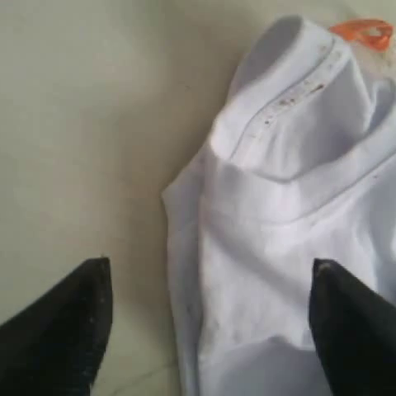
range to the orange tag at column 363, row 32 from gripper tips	16.1 cm
